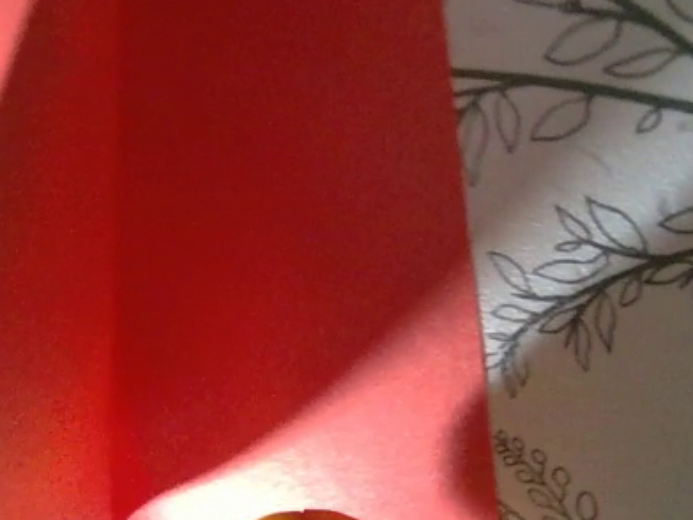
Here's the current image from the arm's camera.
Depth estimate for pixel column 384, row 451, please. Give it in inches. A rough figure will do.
3 in
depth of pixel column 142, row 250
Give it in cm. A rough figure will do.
10 cm
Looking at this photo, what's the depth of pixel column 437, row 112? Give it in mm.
68 mm
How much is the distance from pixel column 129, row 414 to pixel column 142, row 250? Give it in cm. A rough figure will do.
3 cm
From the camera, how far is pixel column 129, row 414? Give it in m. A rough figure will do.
0.11 m
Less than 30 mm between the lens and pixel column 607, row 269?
no
